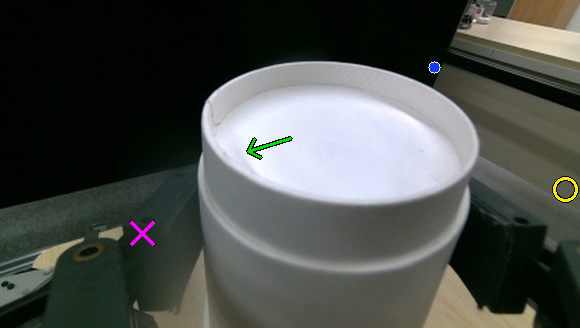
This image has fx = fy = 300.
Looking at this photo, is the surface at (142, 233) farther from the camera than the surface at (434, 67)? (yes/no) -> No.
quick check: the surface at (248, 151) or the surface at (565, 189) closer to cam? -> The surface at (248, 151).
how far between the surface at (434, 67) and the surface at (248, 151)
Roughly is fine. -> 124cm.
